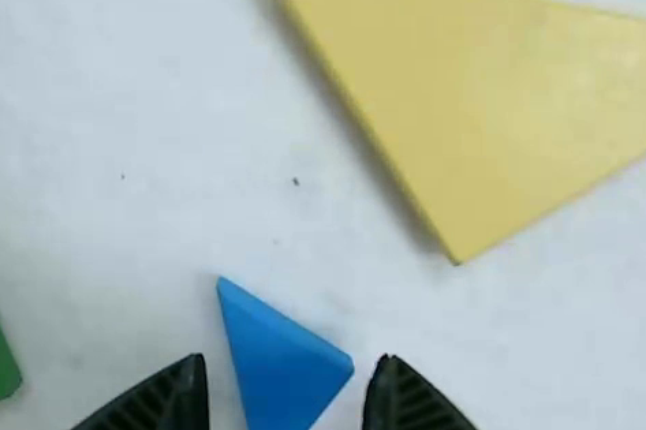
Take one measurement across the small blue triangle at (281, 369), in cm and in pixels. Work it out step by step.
Physical size ≈ 2.4 cm
Edges: (237, 380), (349, 354)
Apparent size = √((349 − 237)² + (380 − 354)²) = 115 px
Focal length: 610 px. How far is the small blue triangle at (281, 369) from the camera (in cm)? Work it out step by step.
Distance from the camera = focal length × physical size ÷ apparent size = 610 × 2.4 ÷ 115 = 12.7 cm
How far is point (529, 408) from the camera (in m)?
0.137
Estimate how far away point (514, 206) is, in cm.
11.7
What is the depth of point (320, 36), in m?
0.111
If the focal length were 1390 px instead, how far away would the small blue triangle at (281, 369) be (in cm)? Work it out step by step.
Distance from the camera = focal length × physical size ÷ apparent size = 1390 × 2.4 ÷ 115 = 29.0 cm
